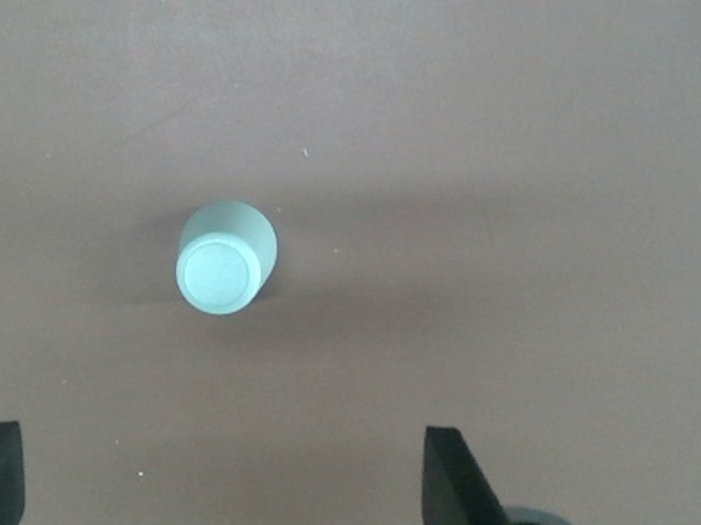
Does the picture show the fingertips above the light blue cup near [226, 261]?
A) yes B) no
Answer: B
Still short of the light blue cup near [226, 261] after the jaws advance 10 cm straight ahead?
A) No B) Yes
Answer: B
